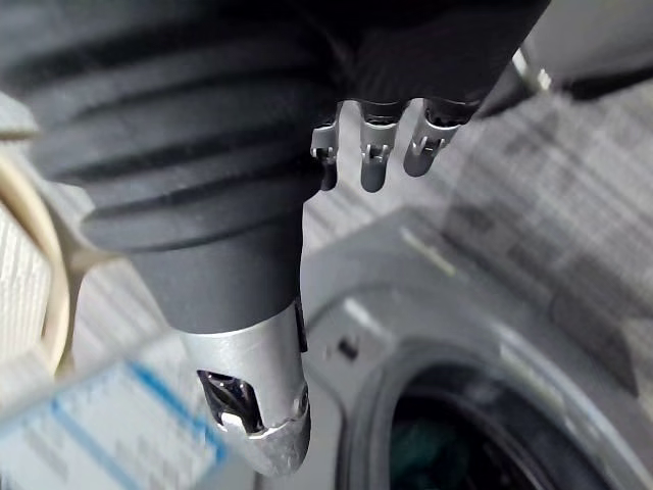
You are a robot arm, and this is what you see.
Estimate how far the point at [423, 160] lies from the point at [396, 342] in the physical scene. The direct distance between the point at [396, 342] and the point at [423, 160] works out to 196 millimeters.
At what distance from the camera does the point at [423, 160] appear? From the viewpoint of this photo, the point at [423, 160] is 170 millimeters away.
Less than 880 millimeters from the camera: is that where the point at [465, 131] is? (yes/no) yes
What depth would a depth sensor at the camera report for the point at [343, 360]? The depth of the point at [343, 360] is 256 millimeters.
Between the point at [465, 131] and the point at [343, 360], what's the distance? The distance separating the point at [465, 131] and the point at [343, 360] is roughly 488 millimeters.
